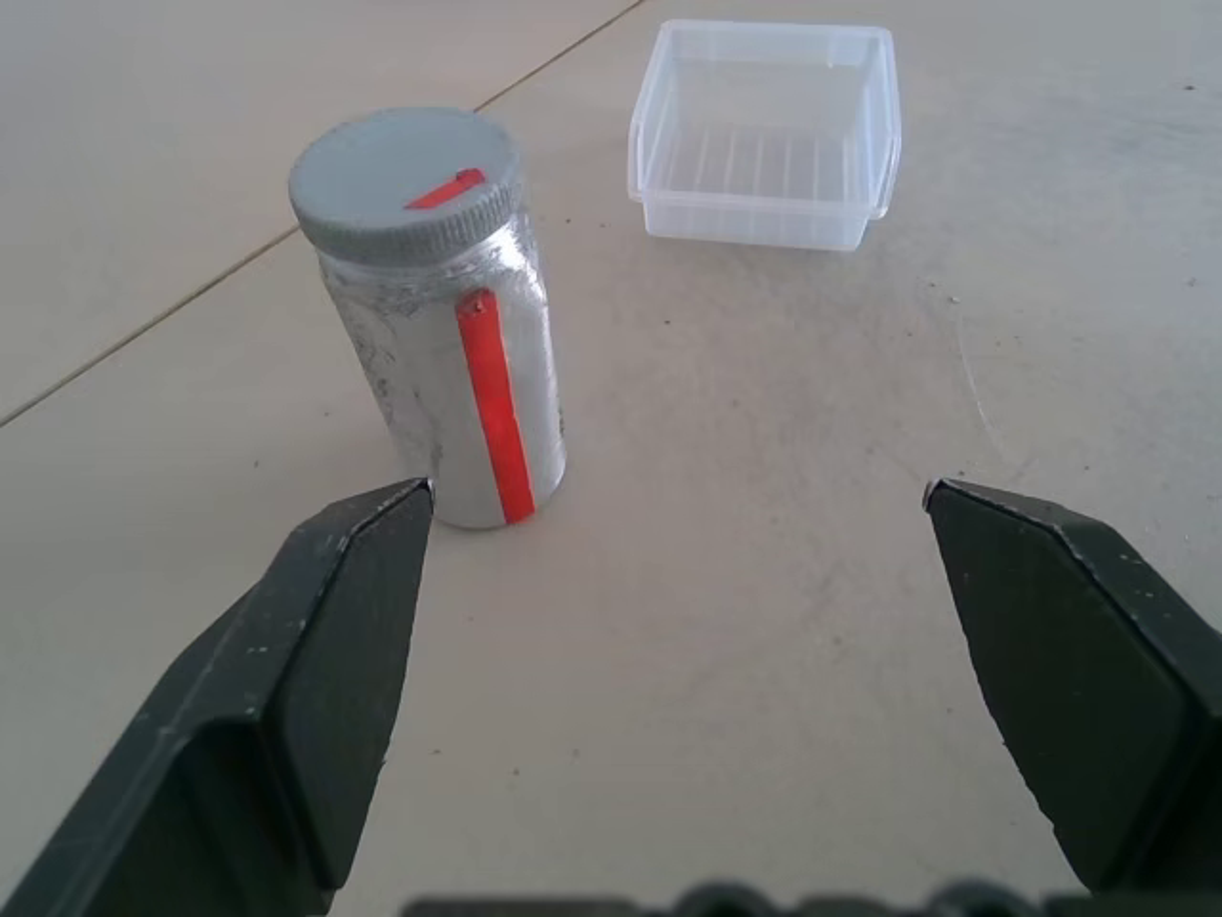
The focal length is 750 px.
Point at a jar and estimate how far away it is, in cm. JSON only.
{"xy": [405, 195], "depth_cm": 15.5}
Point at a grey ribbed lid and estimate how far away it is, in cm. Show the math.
Location: (358, 180)
Edge pixels: (289, 187), (520, 187)
Span in pixels = 520 - 289 = 231 px
Actual span: about 4.9 cm
Depth = focal length * actual span / span in pixels = 750 * 4.9 / 231 = 15.9 cm
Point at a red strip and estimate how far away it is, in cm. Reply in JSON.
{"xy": [478, 310], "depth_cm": 17.0}
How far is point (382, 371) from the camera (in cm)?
18.0
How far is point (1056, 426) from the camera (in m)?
0.234
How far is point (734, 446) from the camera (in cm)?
23.5
